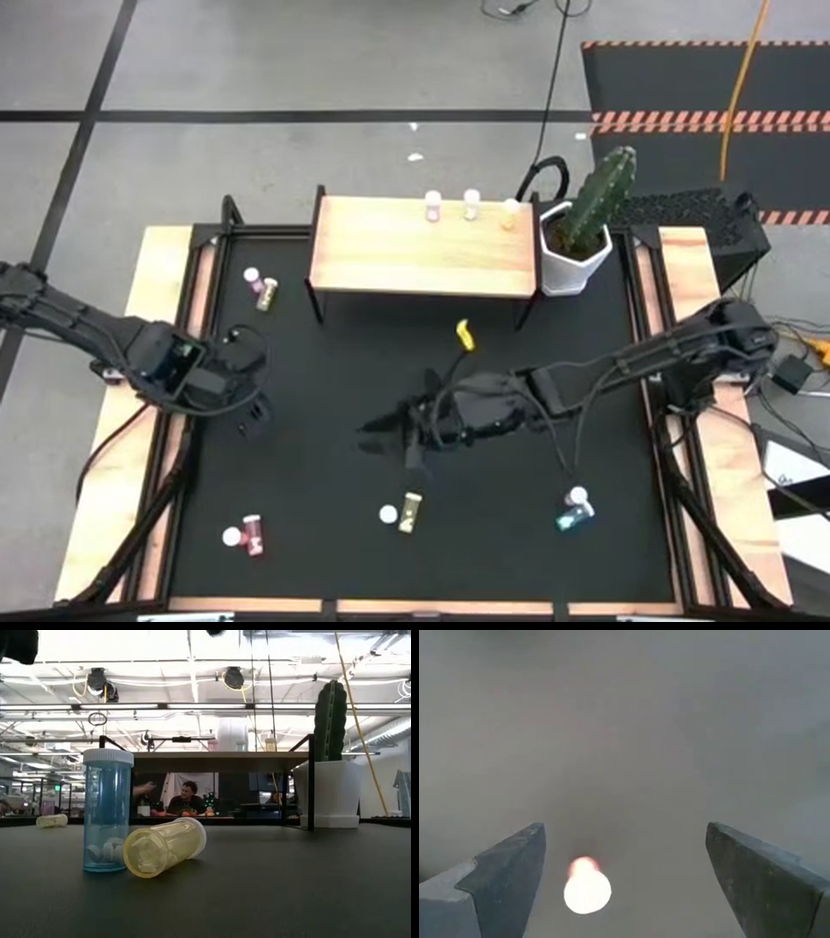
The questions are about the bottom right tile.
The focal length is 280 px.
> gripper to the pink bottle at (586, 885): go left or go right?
Should be left.
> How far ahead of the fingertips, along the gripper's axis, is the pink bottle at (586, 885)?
Estimated 5.4 cm.
